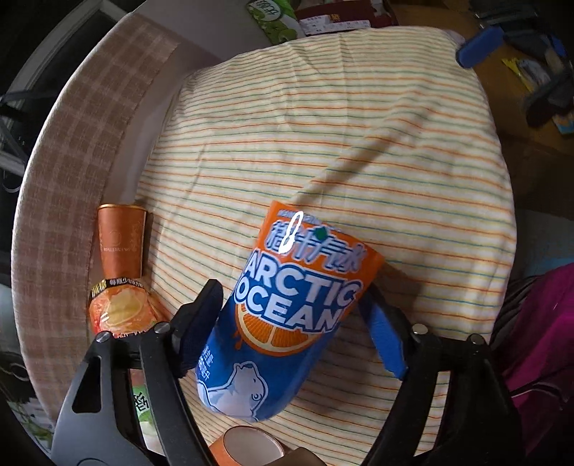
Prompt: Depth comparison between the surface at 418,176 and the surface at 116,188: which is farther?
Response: The surface at 116,188

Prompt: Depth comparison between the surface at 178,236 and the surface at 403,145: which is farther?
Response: The surface at 178,236

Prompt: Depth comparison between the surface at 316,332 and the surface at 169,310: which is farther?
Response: The surface at 169,310

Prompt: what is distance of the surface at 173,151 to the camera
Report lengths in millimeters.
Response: ~252 mm

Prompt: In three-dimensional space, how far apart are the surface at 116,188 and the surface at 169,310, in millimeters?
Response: ~195 mm

